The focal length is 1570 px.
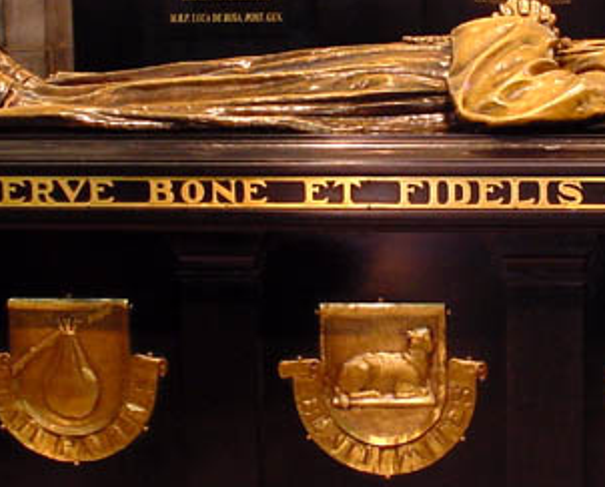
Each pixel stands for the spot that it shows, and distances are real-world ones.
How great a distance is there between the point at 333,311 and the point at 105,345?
0.47 metres

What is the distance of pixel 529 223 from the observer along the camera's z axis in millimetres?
2889

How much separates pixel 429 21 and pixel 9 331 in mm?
3906

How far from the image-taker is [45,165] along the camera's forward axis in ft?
9.99

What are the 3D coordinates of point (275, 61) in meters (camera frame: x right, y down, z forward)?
(-0.06, -0.40, 3.43)

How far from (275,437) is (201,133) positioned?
63 centimetres

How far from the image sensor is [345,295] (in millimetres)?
3075

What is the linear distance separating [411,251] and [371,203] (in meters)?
0.16

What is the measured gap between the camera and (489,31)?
10.8 ft

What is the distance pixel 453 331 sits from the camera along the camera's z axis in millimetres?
3054

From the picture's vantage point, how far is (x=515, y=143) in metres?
2.98

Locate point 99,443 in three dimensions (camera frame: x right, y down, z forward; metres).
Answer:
(-0.40, 0.40, 3.21)

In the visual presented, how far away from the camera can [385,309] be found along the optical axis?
3045mm

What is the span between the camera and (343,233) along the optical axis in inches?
119

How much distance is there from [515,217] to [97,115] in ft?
2.99

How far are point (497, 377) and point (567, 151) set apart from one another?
47cm

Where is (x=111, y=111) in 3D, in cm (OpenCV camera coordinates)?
(-39, -27, 326)

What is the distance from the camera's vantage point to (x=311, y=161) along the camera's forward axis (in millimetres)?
2963
